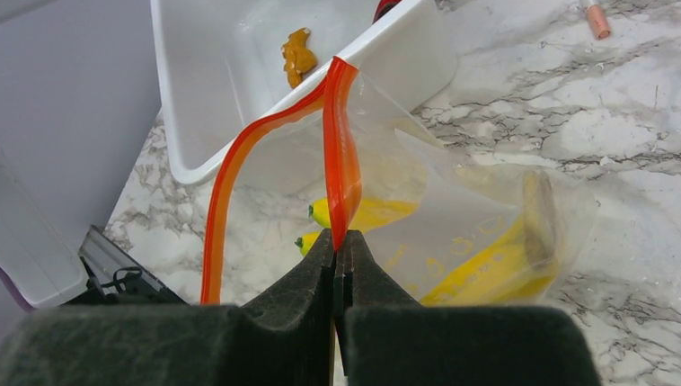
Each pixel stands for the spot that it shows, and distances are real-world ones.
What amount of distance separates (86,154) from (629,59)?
2.655 feet

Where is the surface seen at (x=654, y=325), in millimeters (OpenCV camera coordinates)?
(222, 94, 263)

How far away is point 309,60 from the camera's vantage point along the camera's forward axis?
20.68 inches

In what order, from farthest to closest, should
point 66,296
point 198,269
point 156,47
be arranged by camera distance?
point 198,269, point 156,47, point 66,296

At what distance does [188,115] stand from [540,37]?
0.381 metres

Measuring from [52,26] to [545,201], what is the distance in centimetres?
75.1

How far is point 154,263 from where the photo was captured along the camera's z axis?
0.619m

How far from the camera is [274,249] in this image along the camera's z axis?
0.485 m

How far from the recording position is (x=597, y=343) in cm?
27.9

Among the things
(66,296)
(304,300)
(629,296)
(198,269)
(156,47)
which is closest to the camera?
(304,300)

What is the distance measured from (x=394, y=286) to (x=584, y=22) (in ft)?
1.261

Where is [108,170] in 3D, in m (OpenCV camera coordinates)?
(-0.437, -0.042, 0.750)

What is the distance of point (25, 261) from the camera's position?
1.355ft

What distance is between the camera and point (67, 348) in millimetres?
33

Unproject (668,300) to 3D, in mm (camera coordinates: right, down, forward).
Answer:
(232, 76, 262)

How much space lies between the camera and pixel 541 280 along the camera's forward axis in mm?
302

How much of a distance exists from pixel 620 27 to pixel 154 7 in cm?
55.2

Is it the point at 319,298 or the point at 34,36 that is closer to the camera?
the point at 319,298

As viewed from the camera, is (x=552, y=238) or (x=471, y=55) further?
(x=471, y=55)

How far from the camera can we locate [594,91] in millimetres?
328

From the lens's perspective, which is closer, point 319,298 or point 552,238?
point 319,298

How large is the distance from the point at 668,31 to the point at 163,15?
1.851 feet

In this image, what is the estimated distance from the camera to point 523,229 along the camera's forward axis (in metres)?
0.308
